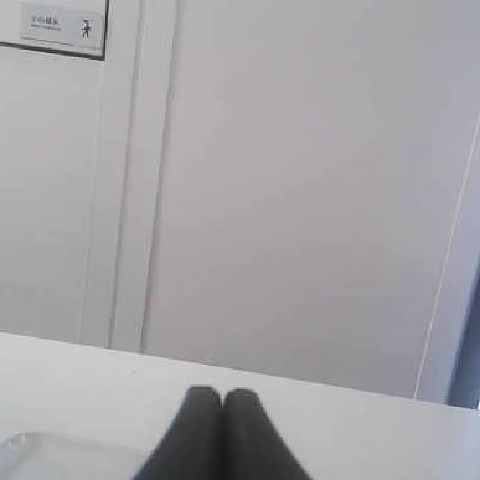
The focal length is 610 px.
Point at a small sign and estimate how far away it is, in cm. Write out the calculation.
Location: (72, 30)
Edge pixels: (21, 21), (104, 35)
Size in pixels = sqrt((104 - 21)**2 + (35 - 21)**2) = 84 px
True size ~ 13.9 cm
Distance from the camera = focal length * true size / size in pixels = 610 * 13.9 / 84 = 100.9 cm
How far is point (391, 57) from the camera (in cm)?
90.9
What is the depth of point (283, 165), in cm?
96.4
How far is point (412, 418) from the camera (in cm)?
67.1
